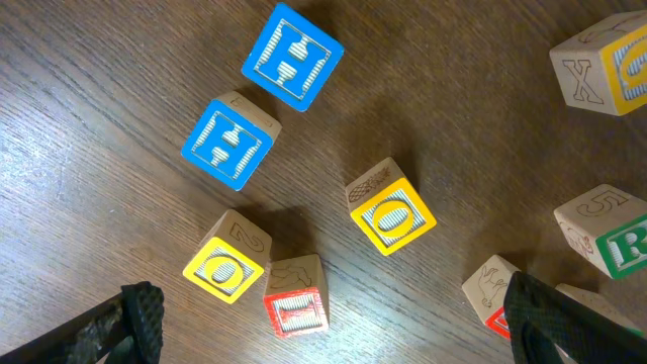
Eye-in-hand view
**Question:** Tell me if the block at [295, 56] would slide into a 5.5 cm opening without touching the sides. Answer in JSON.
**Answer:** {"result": true}

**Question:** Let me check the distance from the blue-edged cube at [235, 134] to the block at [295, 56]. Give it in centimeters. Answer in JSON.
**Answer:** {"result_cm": 4.0}

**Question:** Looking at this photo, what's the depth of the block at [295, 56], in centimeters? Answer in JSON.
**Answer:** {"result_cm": 12.5}

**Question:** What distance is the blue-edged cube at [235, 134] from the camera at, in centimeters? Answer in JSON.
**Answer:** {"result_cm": 13.6}

